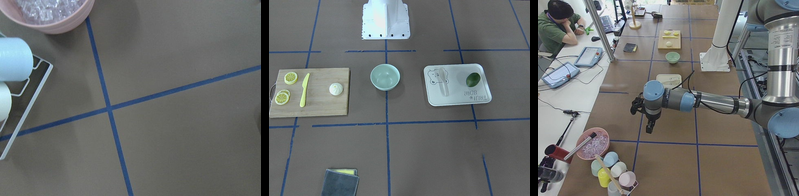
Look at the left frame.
Question: Is the spot at 234,62 less than 0.7 meters from the camera? Return a boolean.
Answer: True

Question: Say the depth of the spot at 216,11. Use metres.
Answer: Roughly 0.430 meters.

Question: Check whether the distance from the camera to the pink bowl at 49,14 exceeds 0.2 meters. Return a boolean.
Answer: True

Question: The spot at 248,33 is how far from the camera? Use metres.
Answer: Roughly 0.423 meters.

Question: Is distance camera to the spot at 34,104 smaller than 0.3 meters? Return a boolean.
Answer: False

Question: In the actual world, the pink bowl at 49,14 is how far from the spot at 248,33? Use metres.
Answer: Roughly 0.436 meters.

Question: If I'm looking through this camera, how far away is the spot at 63,71? Use metres.
Answer: Roughly 0.419 meters.

